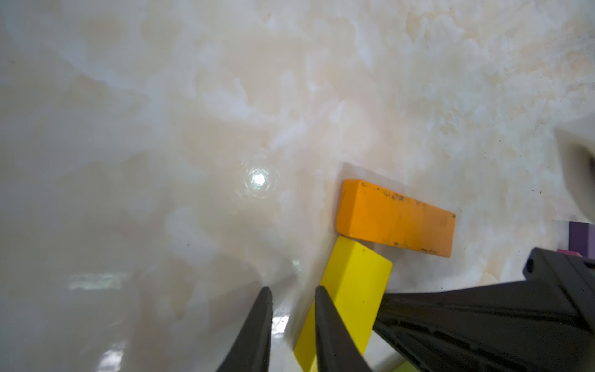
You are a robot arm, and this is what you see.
* **larger camera distance the point at 530,354 or the point at 413,167:** the point at 413,167
* **which nearer the point at 121,108 or the point at 474,222:** the point at 121,108
* **closest between the point at 537,143 and the point at 236,321:** the point at 236,321
* **the point at 152,267 distance to camera:** 8.1 centimeters
